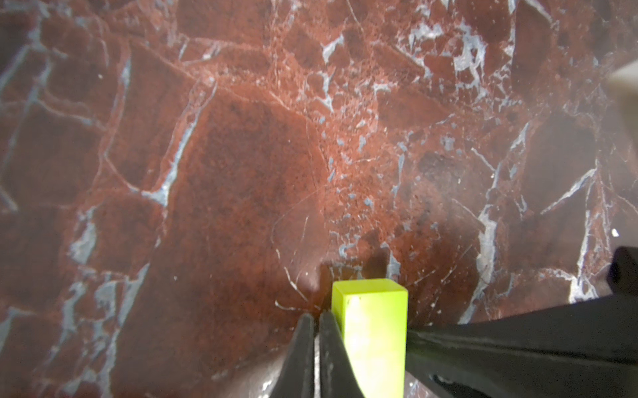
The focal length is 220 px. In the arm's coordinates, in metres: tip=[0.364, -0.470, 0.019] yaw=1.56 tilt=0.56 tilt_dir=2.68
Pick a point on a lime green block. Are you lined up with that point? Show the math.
Lime green block: pixel (369, 301)
Going straight down, the gripper lands at: (314, 318)
Error right in the picture ≈ 0.018 m
Error up in the picture ≈ 0.011 m
Picture right, in the arm's axes = (cos(yaw), sin(yaw)) = (cos(1.56), sin(1.56)) = (0.011, 1.000)
Picture up, in the arm's axes = (-sin(yaw), cos(yaw)) = (-1.000, 0.011)
Move = error right · picture right + error up · picture up = 0.018 · (0.011, 1.000) + 0.011 · (-1.000, 0.011) = (-0.011, 0.018) m
Goal = tip + move = (0.364, -0.470) + (-0.011, 0.018) = (0.353, -0.452) m
Distance to move = √((-0.011)² + 0.018²) = 0.021 m
Lined up (within 0.02 m)? 0.021 ≥ 0.02, so no
